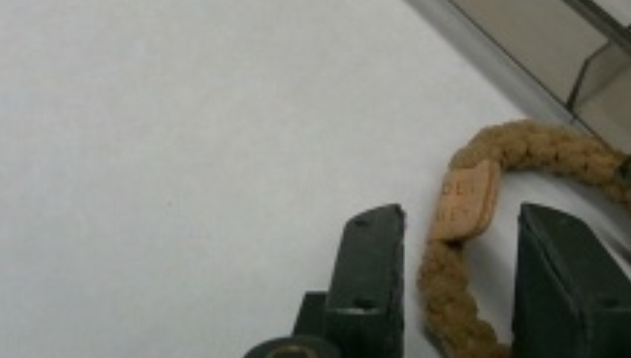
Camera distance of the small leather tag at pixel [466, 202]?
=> 0.098 m
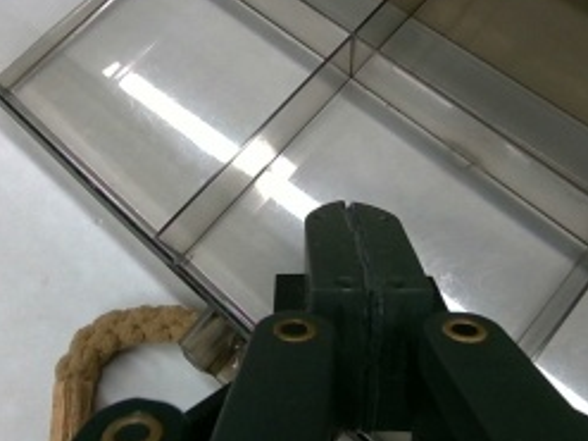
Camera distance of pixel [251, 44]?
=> 0.144 m
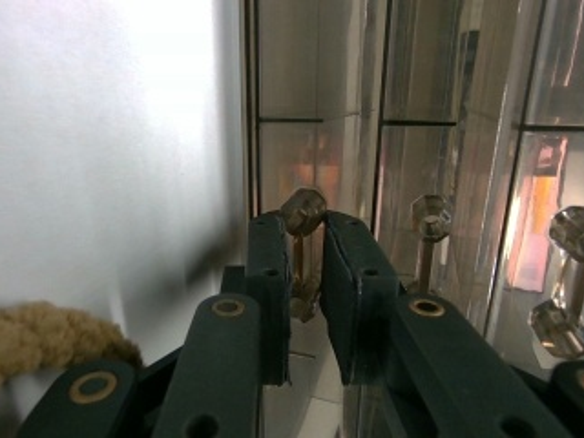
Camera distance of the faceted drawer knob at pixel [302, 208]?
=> 0.095 m
